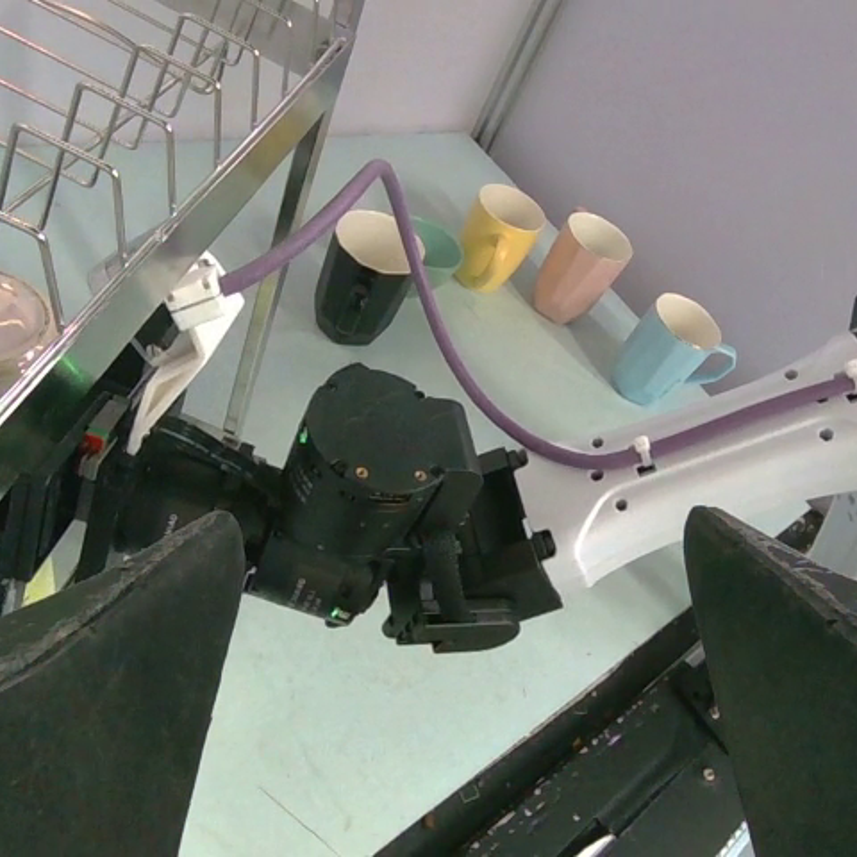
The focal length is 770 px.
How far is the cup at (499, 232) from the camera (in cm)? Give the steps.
Real span ≈ 11.8 cm
Edges: (472, 288), (520, 192)
Span in the image = √((520 − 472)² + (288 − 192)²) = 107 px
Depth = focal length × real span ÷ span in the image = 770 × 11.8 ÷ 107 = 84.9 cm
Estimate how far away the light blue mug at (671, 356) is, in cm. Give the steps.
Real span ≈ 12.4 cm
Edges: (630, 398), (711, 317)
Span in the image = √((711 − 630)² + (398 − 317)²) = 115 px
Depth = focal length × real span ÷ span in the image = 770 × 12.4 ÷ 115 = 83.0 cm
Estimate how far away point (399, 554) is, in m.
0.322
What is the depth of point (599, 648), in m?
0.651
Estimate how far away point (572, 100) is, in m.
1.032
